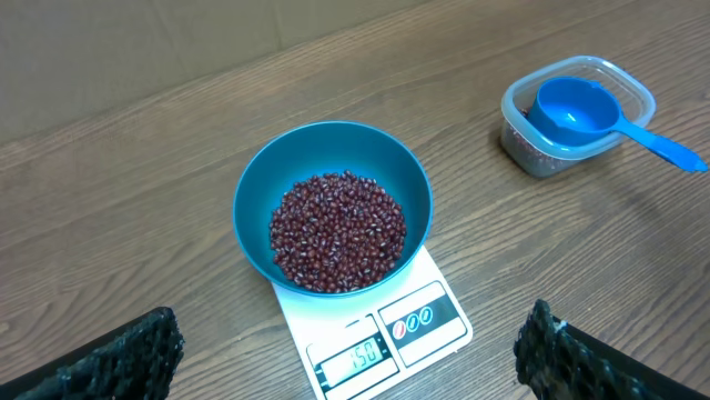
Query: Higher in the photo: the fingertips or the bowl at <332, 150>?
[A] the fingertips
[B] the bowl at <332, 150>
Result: B
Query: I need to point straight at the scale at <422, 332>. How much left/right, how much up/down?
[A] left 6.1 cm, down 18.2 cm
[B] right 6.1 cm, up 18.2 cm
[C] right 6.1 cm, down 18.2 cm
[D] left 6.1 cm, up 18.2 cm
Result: C
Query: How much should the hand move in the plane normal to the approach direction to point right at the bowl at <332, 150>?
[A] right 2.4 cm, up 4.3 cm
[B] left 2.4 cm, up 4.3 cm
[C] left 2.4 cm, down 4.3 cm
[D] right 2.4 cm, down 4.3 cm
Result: C
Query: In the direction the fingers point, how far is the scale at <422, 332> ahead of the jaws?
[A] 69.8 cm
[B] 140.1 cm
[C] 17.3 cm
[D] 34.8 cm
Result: C
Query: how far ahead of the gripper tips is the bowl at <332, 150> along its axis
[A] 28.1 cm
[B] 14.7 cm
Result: A
